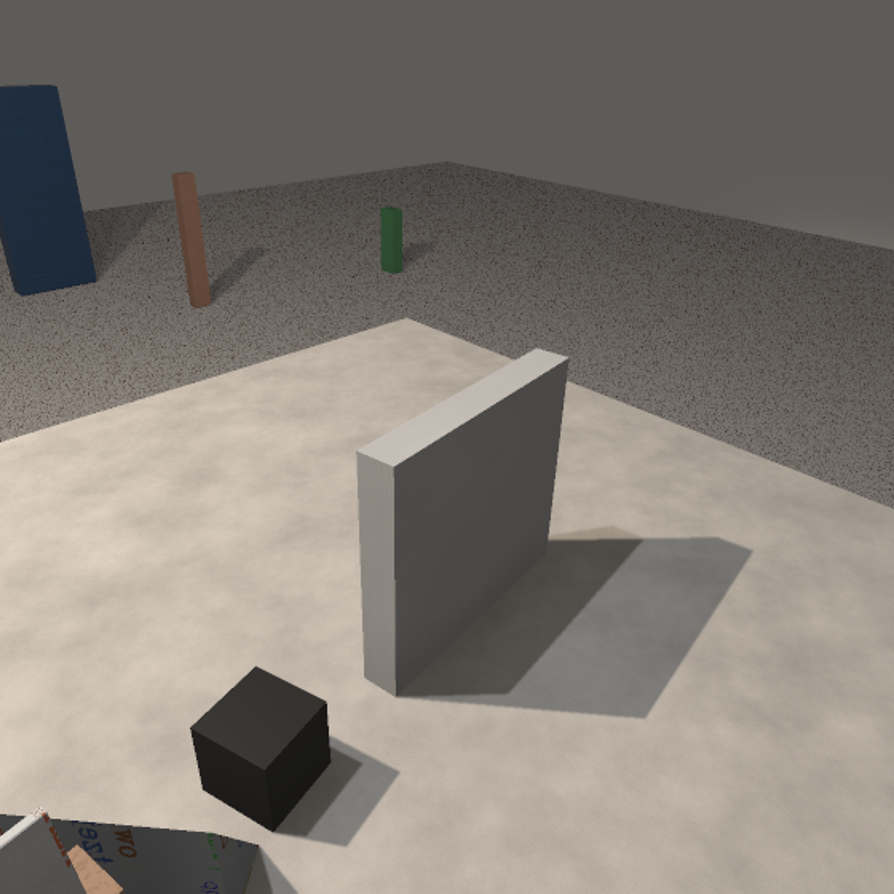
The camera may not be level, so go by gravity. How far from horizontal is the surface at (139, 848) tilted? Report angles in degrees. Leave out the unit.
90
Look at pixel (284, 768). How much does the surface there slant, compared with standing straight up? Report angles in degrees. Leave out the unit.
0
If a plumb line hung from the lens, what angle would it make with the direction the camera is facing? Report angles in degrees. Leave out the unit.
60
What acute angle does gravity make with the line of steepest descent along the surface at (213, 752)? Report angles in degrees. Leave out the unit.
0
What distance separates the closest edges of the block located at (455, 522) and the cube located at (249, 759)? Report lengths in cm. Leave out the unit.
6.1
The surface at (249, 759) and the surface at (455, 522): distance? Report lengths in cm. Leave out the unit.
18.1
